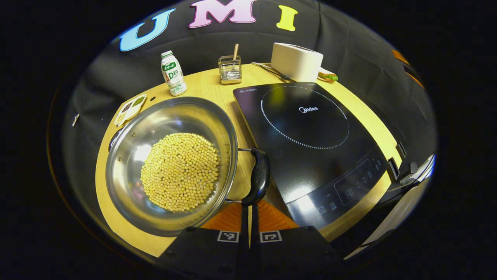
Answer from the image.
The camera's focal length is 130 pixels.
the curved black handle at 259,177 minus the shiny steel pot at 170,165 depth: -3.2 inches
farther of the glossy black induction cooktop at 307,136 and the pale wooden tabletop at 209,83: the pale wooden tabletop
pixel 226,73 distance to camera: 14.2 inches
